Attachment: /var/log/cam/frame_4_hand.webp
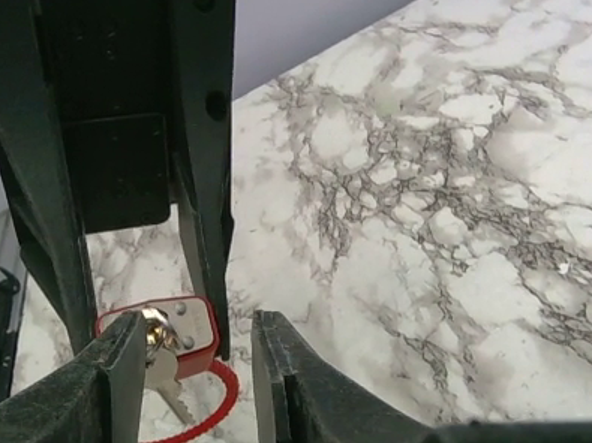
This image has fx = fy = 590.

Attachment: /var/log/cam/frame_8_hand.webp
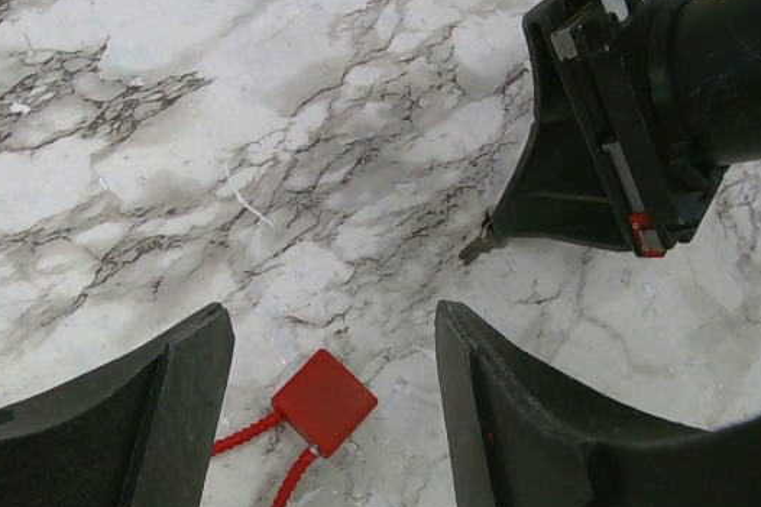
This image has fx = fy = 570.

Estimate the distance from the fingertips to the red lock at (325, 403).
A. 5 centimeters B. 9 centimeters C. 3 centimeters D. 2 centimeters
B
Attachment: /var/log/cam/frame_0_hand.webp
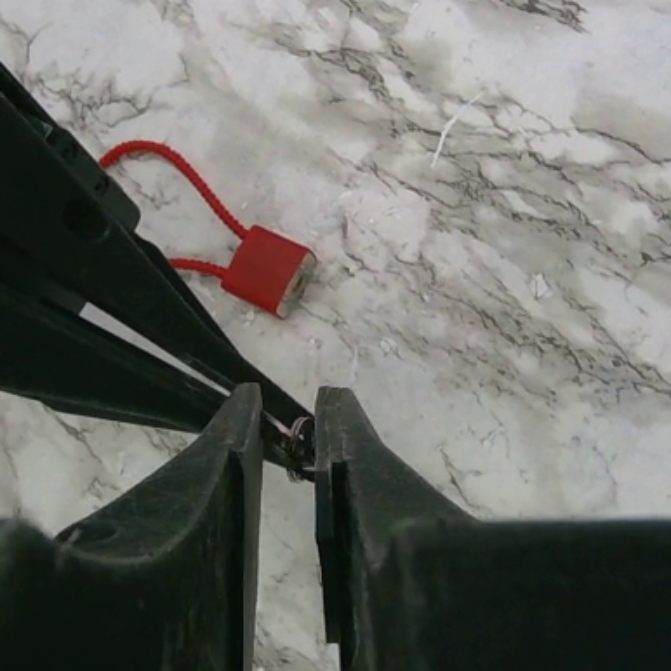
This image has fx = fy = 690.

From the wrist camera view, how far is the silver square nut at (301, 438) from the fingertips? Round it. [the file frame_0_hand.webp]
2 centimeters.
